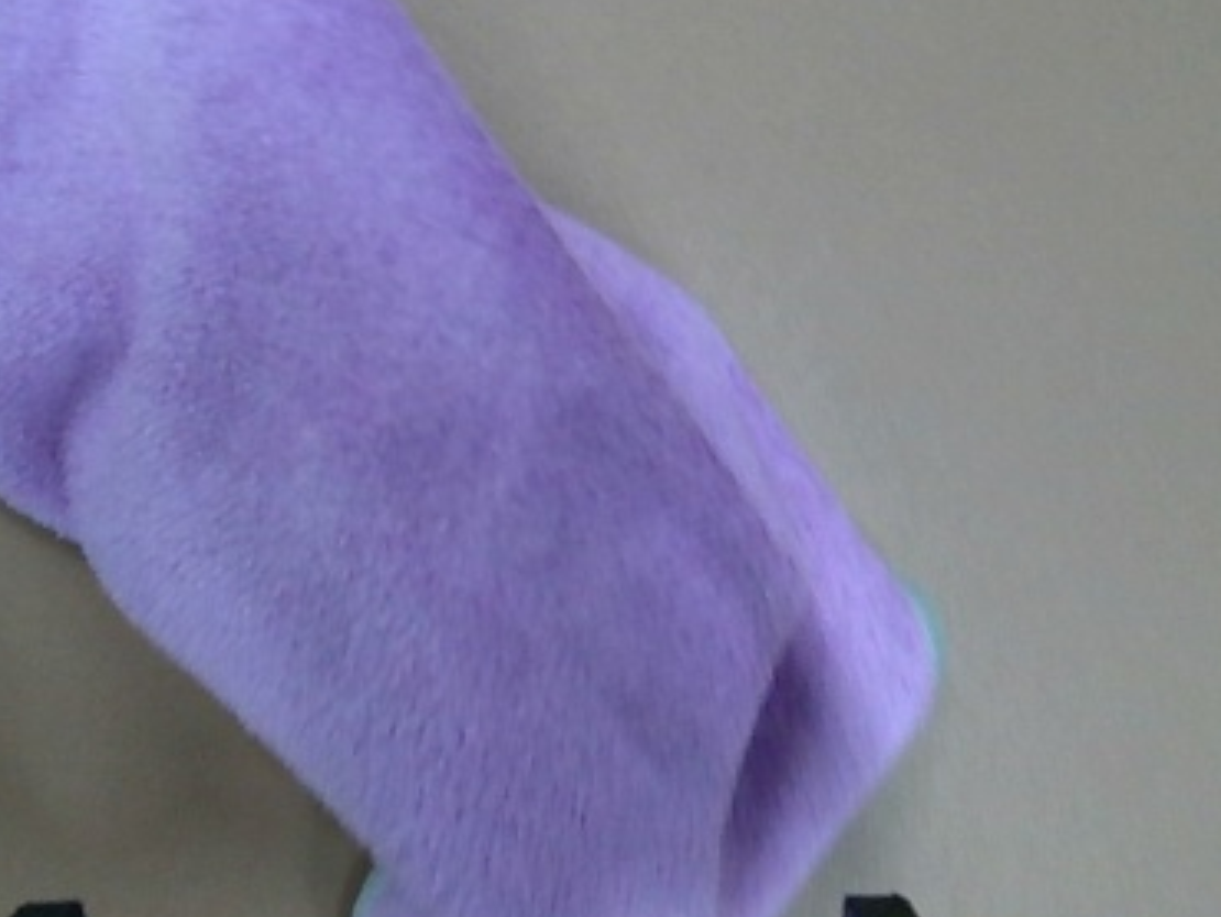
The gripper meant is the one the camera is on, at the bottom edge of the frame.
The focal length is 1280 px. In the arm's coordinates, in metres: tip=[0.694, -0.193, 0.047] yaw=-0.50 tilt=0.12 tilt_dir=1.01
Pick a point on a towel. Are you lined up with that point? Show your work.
Towel: at (219, 291)
Where the gripper would land: (474, 864)
Error right in the picture ≈ -0.037 m
Error up in the picture ≈ 0.083 m
Picture right, in the arm's axes = (cos(yaw), sin(yaw)) = (cos(-0.50), sin(-0.50)) = (0.878, -0.479)
Picture up, in the arm's axes = (-sin(yaw), cos(yaw)) = (0.479, 0.878)
Move = error right × picture right + error up × picture up = -0.037 × (0.878, -0.479) + 0.083 × (0.479, 0.878) = (0.007, 0.091) m
Goal = tip + move = (0.694, -0.193) + (0.007, 0.091) = (0.701, -0.102) m
Length of the move = √(0.007² + 0.091²) = 0.091 m
Lined up (within 0.02 m)? 0.091 ≥ 0.02, so no
